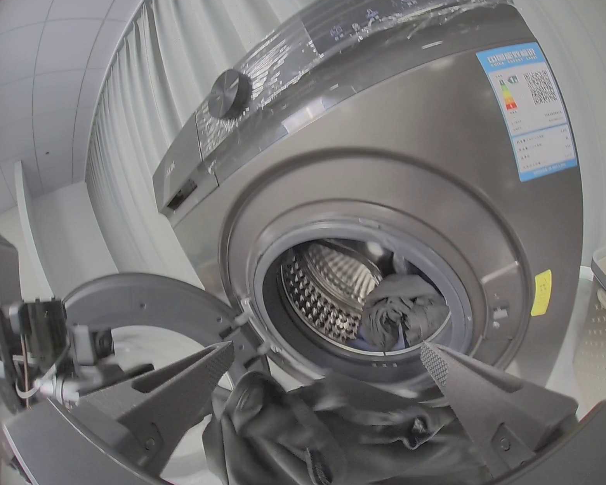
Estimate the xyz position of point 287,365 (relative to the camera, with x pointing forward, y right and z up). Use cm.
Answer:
(40.1, -3.9, -27.0)

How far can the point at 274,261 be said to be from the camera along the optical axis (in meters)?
0.295

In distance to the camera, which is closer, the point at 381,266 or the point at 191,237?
the point at 191,237

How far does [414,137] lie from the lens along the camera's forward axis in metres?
0.138

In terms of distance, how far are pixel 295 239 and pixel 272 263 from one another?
68mm

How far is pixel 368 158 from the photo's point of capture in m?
0.167

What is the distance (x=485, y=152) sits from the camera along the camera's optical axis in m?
0.113

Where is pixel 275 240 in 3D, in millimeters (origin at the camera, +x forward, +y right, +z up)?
(261, -36, 2)

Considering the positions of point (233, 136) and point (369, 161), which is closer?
point (369, 161)

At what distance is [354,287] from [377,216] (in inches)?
16.77

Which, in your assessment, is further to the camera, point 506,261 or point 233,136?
point 233,136

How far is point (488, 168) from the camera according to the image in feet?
0.382

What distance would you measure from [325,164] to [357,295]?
0.469 metres

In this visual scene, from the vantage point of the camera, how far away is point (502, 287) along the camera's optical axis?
0.145 meters

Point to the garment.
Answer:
(322, 442)

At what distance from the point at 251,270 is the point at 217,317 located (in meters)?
0.109

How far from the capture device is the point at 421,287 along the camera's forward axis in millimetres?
349

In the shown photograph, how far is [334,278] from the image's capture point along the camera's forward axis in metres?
0.605
